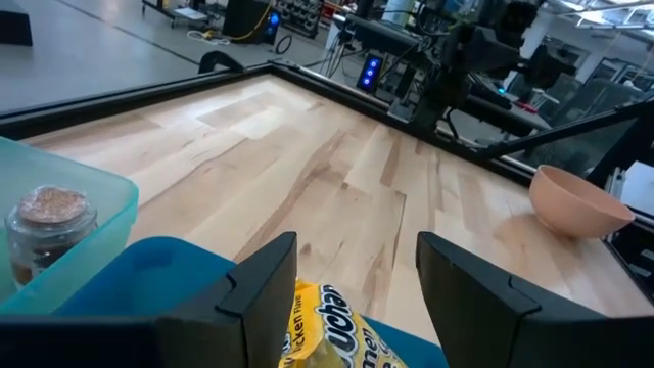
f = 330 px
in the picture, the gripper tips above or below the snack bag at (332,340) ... above
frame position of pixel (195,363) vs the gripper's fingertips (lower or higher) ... lower
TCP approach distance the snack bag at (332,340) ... 6 millimetres
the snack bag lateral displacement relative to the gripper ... 9 millimetres left
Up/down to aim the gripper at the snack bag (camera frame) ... down
